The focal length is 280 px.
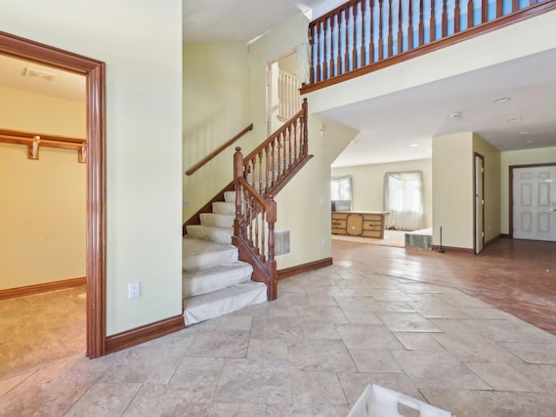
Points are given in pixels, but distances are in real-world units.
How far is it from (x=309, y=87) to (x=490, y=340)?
3643 mm

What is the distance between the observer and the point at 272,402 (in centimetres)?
152

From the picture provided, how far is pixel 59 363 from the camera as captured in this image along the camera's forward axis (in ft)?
6.08

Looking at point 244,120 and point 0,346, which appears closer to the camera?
point 0,346

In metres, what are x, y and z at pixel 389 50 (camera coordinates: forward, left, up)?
(3.39, -1.31, 1.87)

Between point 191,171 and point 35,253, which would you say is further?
point 191,171

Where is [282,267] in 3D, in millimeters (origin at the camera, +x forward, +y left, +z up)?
(3988, -62, -827)

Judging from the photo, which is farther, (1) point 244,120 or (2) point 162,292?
(1) point 244,120

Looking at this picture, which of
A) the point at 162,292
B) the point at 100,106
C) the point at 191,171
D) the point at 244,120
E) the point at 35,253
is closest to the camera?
the point at 100,106

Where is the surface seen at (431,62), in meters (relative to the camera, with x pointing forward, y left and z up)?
(3.06, -1.62, 1.55)

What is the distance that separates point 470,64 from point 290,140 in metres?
2.16

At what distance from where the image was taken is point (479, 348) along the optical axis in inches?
84.4

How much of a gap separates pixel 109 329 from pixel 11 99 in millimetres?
2969

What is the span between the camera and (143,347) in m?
2.07

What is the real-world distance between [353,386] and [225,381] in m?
0.76

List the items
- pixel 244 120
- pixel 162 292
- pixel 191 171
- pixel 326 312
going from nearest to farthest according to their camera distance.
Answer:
pixel 162 292, pixel 326 312, pixel 191 171, pixel 244 120

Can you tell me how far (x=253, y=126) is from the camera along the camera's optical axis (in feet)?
17.5

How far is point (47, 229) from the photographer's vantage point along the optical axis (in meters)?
3.36

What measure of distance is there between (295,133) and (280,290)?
2.24m

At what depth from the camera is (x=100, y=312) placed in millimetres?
1921

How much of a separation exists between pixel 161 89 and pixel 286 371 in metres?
2.26

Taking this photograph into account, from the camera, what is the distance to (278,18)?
4.53m

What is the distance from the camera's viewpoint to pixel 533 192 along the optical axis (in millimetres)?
7411
